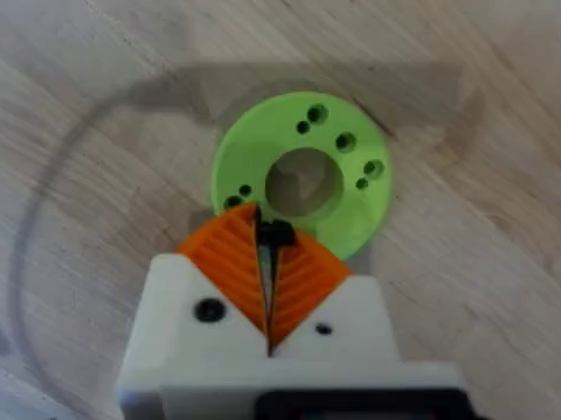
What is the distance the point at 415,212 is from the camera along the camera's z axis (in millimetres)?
235

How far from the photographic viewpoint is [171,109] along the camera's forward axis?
0.205 m

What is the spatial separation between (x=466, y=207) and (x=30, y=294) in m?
0.236

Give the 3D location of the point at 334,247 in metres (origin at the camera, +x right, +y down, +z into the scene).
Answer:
(0.027, 0.019, 0.213)

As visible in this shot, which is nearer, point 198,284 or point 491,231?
point 198,284

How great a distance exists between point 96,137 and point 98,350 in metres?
0.115

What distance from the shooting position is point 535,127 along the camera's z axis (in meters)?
0.233

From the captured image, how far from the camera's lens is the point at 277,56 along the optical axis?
0.678 ft

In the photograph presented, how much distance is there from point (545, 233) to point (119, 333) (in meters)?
0.243

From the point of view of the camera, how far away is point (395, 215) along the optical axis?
23.4cm

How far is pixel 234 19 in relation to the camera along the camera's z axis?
0.200 m

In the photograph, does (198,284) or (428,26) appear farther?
(428,26)

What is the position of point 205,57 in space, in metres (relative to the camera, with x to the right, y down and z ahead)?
(-0.036, -0.073, 0.202)

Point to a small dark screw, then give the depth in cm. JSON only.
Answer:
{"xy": [274, 233], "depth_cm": 18.9}

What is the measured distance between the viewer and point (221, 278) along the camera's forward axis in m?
0.165

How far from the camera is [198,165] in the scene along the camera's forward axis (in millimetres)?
213

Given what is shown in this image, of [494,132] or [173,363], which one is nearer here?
[173,363]

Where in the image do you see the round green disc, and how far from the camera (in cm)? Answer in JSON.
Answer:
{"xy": [303, 181], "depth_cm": 22.0}
